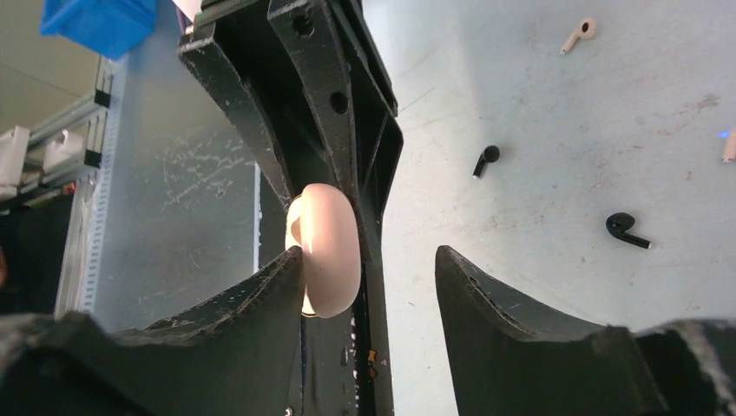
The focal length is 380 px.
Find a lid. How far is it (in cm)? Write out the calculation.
Location: (328, 251)
Edge pixels: (315, 183), (330, 317)
Size in the image = √((330 - 315)² + (317 - 183)²) = 135 px
True size ≈ 5.6 cm
Distance from the camera = focal length · true size / size in the image = 380 · 5.6 / 135 = 15.8 cm
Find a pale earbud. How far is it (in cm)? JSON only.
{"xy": [576, 35], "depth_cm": 30.8}
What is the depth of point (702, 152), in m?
0.26
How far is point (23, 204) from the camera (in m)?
0.80
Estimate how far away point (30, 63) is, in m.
1.30
